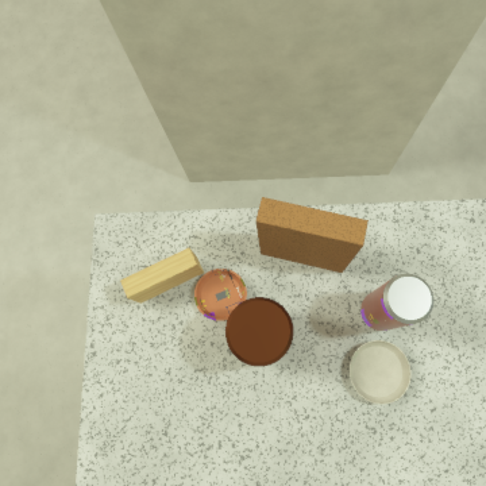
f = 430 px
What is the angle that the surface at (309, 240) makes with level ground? 90 degrees.
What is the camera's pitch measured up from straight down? 15 degrees.
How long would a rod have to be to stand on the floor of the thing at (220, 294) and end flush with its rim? 0.9 centimeters.
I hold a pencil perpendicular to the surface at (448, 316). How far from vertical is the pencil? 0 degrees.
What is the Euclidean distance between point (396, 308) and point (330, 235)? 10.1 centimeters.
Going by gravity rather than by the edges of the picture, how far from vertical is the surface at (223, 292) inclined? 90 degrees.
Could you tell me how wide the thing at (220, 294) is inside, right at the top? 6.4 centimeters.
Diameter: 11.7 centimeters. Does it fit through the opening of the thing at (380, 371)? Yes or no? No.
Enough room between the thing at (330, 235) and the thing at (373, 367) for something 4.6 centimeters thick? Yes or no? Yes.
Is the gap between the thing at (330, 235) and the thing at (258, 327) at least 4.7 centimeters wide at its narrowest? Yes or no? Yes.
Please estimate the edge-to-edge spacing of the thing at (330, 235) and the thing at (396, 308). 4.4 centimeters.
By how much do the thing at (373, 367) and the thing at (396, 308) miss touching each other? 1.2 centimeters.
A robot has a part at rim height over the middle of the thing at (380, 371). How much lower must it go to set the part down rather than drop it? 1.3 centimeters.
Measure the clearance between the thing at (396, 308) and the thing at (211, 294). 15.2 centimeters.
